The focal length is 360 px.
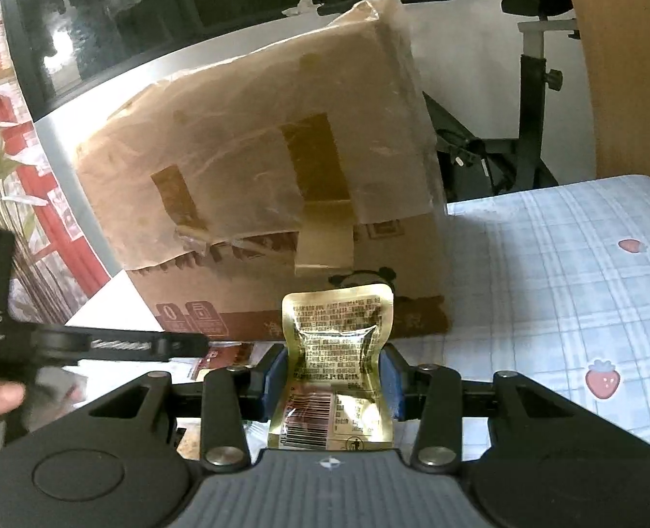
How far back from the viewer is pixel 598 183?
34.7cm

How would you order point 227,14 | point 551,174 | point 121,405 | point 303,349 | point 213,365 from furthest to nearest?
point 227,14 → point 551,174 → point 213,365 → point 303,349 → point 121,405

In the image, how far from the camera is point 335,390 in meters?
0.125

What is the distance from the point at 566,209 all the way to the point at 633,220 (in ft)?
0.268

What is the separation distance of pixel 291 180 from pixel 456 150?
70.4cm

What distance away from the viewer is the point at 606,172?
39.8 cm

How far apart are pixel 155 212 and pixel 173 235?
0.024 m

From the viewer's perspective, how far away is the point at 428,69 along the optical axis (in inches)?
46.99

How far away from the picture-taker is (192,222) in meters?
0.246

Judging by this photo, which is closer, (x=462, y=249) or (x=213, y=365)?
(x=213, y=365)

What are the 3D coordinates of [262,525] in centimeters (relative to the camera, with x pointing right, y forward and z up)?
(-0.9, 4.0, -3.6)

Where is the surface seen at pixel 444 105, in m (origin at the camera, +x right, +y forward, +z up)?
(0.458, 1.238, 0.610)

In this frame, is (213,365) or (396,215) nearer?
(396,215)

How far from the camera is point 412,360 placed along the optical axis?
0.235m

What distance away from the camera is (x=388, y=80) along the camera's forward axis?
163 mm

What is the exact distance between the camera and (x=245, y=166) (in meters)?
0.209

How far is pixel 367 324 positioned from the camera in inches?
5.28

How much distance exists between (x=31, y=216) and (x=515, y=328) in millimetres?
916

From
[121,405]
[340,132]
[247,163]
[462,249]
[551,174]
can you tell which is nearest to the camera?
[121,405]

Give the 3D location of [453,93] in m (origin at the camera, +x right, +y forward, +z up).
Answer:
(0.478, 1.171, 0.636)

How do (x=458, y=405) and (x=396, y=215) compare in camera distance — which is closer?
(x=458, y=405)

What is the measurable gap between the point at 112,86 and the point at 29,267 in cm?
72.9

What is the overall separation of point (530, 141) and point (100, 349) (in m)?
0.977
